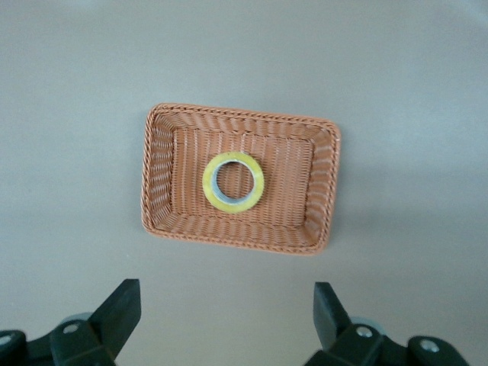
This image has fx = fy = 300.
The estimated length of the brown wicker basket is 345 mm.
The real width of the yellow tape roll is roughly 114 mm.
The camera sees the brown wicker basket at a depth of 573 mm.
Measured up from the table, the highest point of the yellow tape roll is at 42 mm.
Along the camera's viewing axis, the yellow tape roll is 550 mm out.
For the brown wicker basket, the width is 244 mm.
